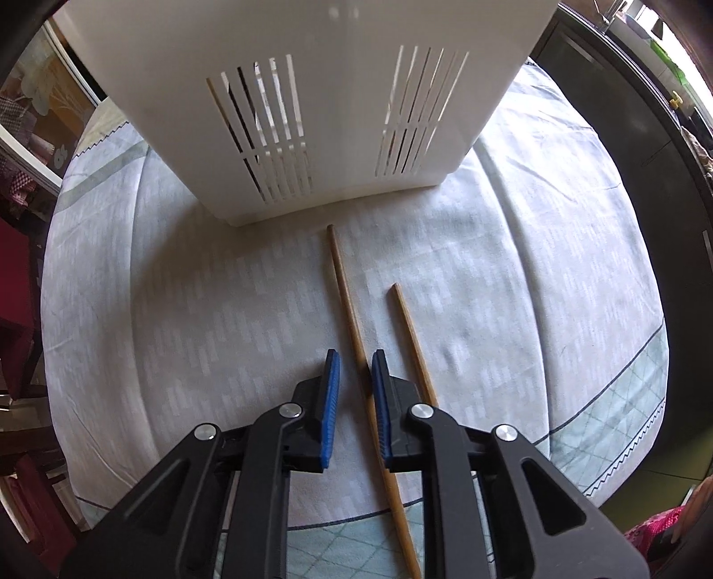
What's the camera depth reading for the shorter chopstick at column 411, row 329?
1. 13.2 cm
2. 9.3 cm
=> 1
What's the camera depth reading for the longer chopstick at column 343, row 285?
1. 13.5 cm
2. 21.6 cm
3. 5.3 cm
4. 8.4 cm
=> 1
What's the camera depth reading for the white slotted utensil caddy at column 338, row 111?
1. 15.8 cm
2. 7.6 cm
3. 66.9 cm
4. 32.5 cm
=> 2
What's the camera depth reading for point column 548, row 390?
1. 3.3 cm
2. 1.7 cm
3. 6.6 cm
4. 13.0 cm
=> 4
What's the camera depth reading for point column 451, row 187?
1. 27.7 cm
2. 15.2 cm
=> 2
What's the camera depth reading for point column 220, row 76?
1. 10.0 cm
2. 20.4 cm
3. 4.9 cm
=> 3
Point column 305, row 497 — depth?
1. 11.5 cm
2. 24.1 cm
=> 1
